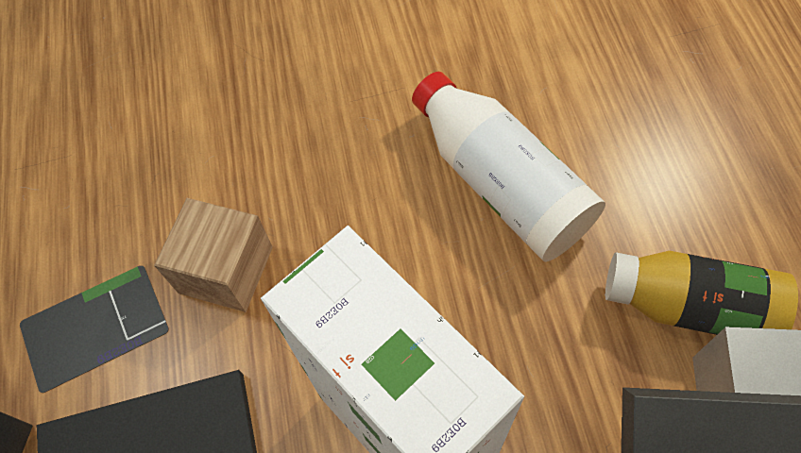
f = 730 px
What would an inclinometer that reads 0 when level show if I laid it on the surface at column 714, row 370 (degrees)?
90°

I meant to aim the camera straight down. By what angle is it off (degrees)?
27°

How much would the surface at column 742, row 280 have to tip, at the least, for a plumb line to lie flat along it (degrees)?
81°

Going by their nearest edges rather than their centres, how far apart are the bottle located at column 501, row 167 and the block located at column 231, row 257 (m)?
0.13m

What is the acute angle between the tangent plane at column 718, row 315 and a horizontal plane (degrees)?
53°

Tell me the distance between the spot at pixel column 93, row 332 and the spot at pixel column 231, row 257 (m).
0.11m

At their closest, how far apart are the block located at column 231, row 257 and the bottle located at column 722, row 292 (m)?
0.22m

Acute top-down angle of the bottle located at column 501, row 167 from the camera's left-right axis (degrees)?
52°

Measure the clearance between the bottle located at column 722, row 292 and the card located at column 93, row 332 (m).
0.28m

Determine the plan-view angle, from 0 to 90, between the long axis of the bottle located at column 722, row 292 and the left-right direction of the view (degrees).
14°

